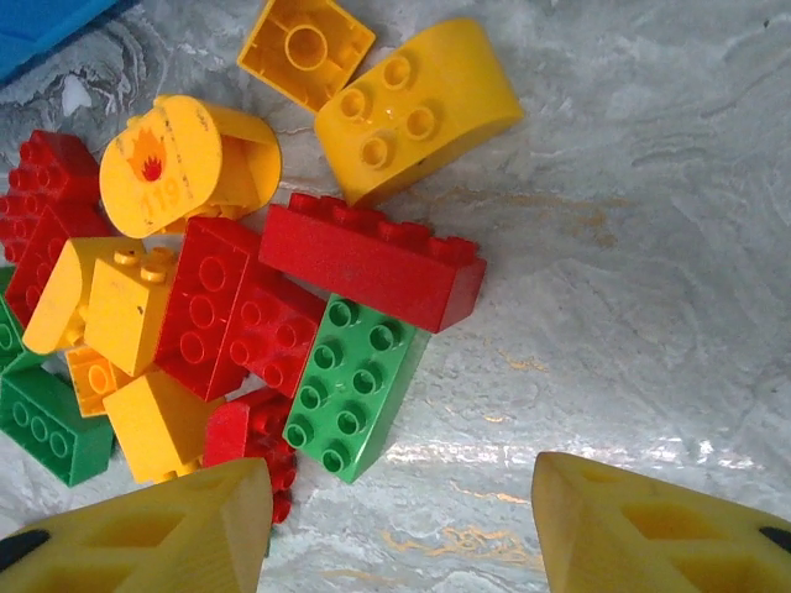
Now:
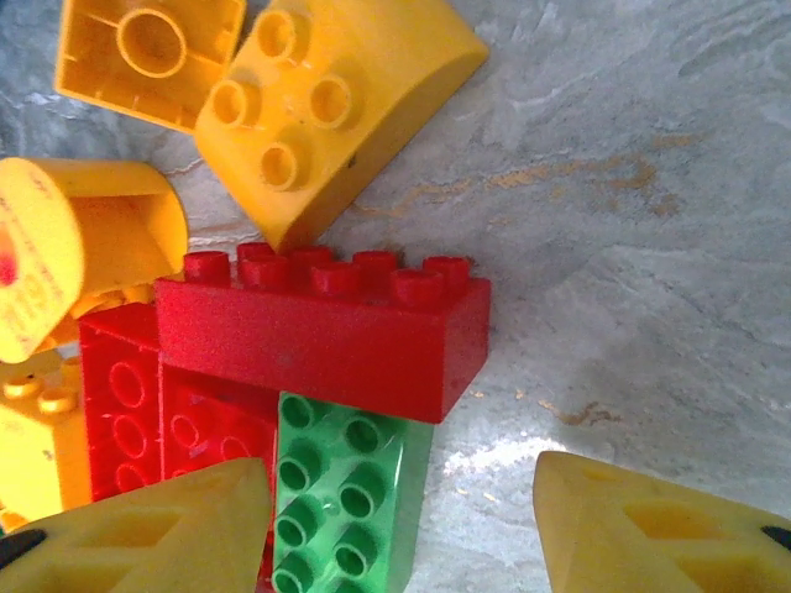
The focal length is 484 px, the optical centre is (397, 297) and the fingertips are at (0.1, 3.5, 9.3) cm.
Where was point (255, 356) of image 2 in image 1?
[326, 268]
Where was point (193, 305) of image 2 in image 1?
[293, 226]
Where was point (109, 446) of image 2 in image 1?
[182, 316]
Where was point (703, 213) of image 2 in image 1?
[626, 250]
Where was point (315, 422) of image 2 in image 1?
[350, 324]
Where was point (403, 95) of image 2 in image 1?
[466, 131]
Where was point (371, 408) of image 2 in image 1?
[396, 316]
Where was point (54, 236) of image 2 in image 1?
[200, 157]
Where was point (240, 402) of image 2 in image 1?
[294, 303]
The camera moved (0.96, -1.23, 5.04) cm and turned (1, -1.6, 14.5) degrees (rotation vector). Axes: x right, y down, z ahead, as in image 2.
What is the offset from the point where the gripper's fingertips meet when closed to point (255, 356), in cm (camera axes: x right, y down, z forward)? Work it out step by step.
Same point in image 1: (326, 268)
Lens distortion: small
With the camera's turn undone = (326, 268) rotated by (-1, 1.6, -14.5) degrees = (336, 293)
Disparity in x = 336 − 255 = 81 px
Pixels from centre = 336 − 397 = -61 px
Depth = (focal length × move right − pixels from centre × move ahead) / disparity = (484 × 0.96 − (-61) × 5.04) / 81 = (464.64 − (-307.44)) / 81 = 772.08 / 81 = 9.5 cm
Right of the camera = (x − centre x) × depth / focal length = (255 − 397) × 9.5 / 484 = -2.8 cm
Down from the camera = (y − centre y) × depth / focal length = (356 − 297) × 9.5 / 484 = 1.2 cm
From the fingertips = (right, down, depth) − fingertips = (-2.8, 1.2, 9.5) − (0.1, 3.5, 9.3) = (-2.9, -2.3, 0.2) cm
Between the fingers? no
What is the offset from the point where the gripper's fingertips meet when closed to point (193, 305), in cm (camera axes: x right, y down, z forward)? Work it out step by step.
Same point in image 1: (293, 226)
Lens distortion: small
With the camera's turn undone = (293, 226) rotated by (-1, 1.6, -14.5) degrees = (294, 261)
Disparity in x = 294 − 193 = 101 px
Pixels from centre = 294 − 397 = -103 px
Depth = (focal length × move right − pixels from centre × move ahead) / disparity = (484 × 0.96 − (-103) × 5.04) / 101 = (464.64 − (-519.12)) / 101 = 983.76 / 101 = 9.7 cm
Right of the camera = (x − centre x) × depth / focal length = (193 − 397) × 9.7 / 484 = -4.1 cm
Down from the camera = (y − centre y) × depth / focal length = (305 − 297) × 9.7 / 484 = 0.2 cm
From the fingertips = (right, down, depth) − fingertips = (-4.1, 0.2, 9.7) − (0.1, 3.5, 9.3) = (-4.2, -3.3, 0.4) cm
Between the fingers? no
